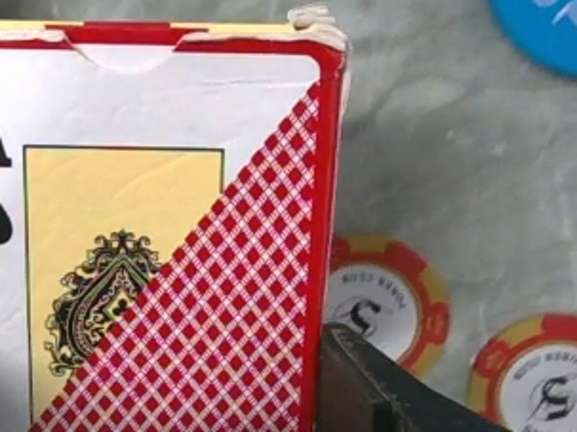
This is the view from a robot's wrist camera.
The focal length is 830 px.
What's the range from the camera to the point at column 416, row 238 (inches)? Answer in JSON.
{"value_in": 7.9}
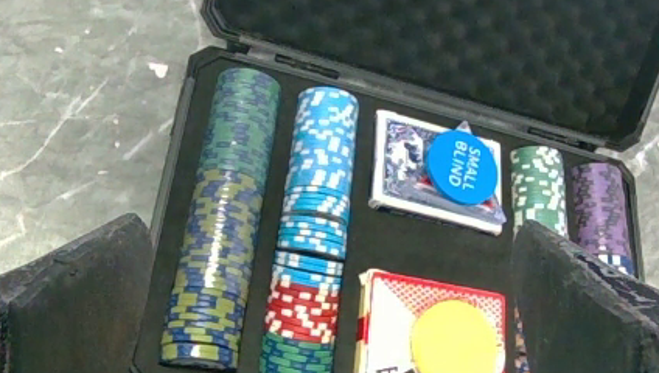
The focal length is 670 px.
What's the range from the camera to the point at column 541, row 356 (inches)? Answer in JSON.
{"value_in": 4.9}
